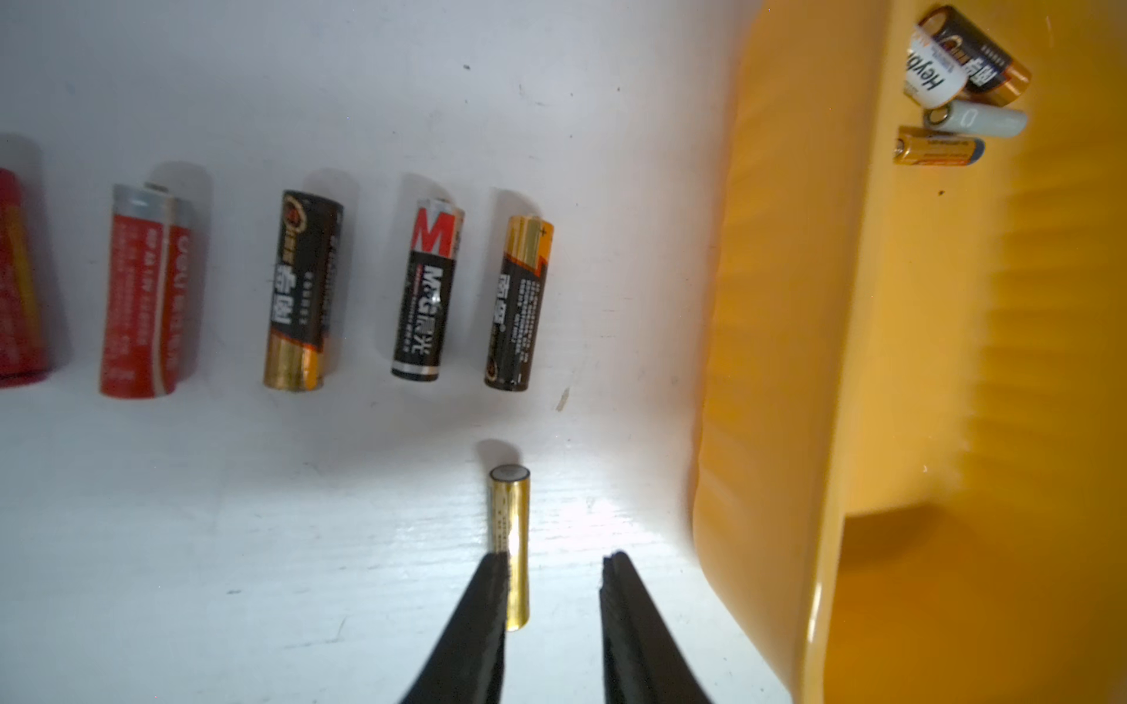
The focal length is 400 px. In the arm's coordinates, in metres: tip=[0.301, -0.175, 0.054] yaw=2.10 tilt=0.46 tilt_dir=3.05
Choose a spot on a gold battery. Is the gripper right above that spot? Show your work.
Gold battery: pixel (509, 537)
Spot straight below the gripper: (531, 507)
Offset right in the picture ~ -0.007 m
Offset up in the picture ~ -0.008 m
Picture right, in the arm's axes = (cos(yaw), sin(yaw)) = (cos(2.10), sin(2.10)) = (-0.505, 0.863)
Picture up, in the arm's axes = (-sin(yaw), cos(yaw)) = (-0.863, -0.505)
Move = offset right * picture right + offset up * picture up = -0.007 * (-0.505, 0.863) + (-0.008) * (-0.863, -0.505) = (0.010, -0.002) m
Target = tip + move = (0.301, -0.175) + (0.010, -0.002) = (0.311, -0.177) m
Distance to move = sqrt(0.010**2 + (-0.002)**2) = 0.010 m
Lined up (within 0.02 m)? 0.010 < 0.02, so yes
